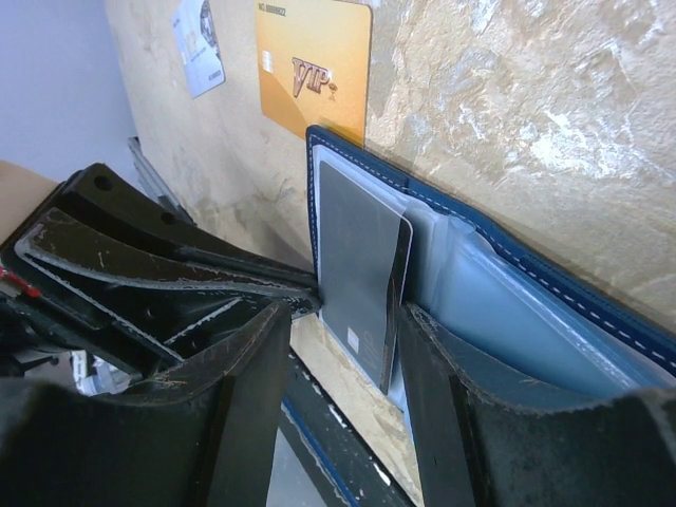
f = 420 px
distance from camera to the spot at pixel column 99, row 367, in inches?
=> 27.8
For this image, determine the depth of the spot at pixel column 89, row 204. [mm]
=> 180
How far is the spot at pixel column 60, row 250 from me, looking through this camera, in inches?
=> 6.4
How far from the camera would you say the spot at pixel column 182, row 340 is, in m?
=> 0.206
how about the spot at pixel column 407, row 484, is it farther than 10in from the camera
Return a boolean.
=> False
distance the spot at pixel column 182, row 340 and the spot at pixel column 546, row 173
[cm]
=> 18.0
